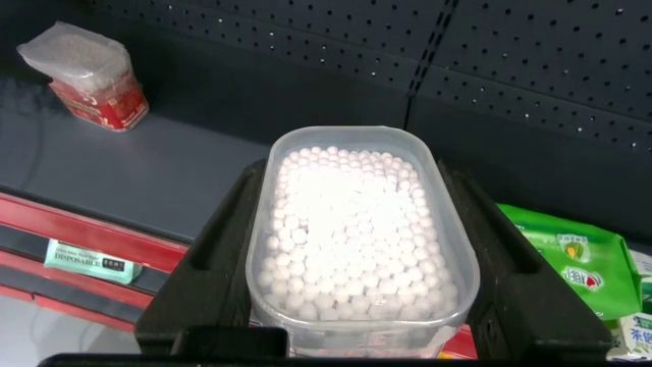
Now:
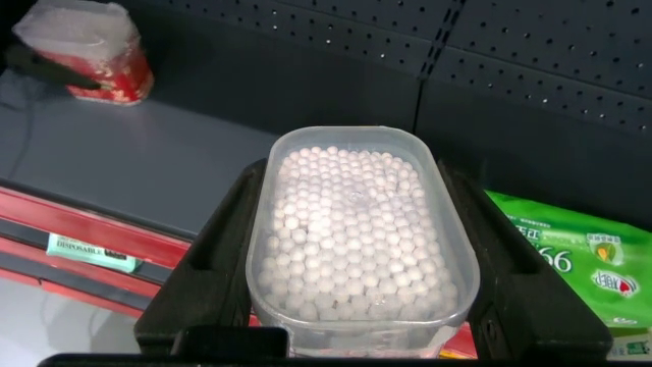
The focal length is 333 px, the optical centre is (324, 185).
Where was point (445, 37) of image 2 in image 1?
[430, 57]
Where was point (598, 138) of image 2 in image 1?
[575, 150]
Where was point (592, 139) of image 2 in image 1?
[570, 151]
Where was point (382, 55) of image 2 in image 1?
[373, 73]
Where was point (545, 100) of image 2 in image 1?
[526, 115]
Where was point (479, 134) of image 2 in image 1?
[464, 146]
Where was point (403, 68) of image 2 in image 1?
[393, 85]
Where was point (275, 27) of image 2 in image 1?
[272, 47]
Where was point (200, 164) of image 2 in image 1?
[200, 174]
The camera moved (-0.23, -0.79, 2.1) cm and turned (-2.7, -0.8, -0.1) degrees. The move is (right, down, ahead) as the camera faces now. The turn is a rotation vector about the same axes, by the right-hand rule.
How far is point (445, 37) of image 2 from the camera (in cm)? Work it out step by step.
In image 1: (430, 57)
Lens distortion: small
Corrected for the turn = (430, 57) rotated by (2.7, 0.8, 0.1) degrees = (438, 38)
Parallax in x = 438 - 445 = -7 px, too small to triangulate
Depth ~ 41.2 cm
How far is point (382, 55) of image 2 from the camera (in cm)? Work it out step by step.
In image 1: (373, 73)
Lens distortion: small
Corrected for the turn = (373, 73) rotated by (2.7, 0.8, 0.1) degrees = (379, 55)
Parallax in x = 379 - 382 = -3 px, too small to triangulate
Depth ~ 44.9 cm
